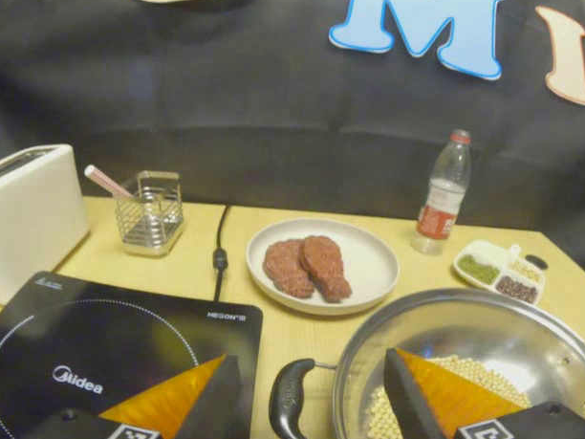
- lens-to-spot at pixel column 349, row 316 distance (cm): 35.4
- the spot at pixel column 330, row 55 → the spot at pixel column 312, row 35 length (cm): 5.6
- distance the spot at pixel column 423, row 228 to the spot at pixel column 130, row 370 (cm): 47.6
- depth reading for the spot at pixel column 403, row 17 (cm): 43.4
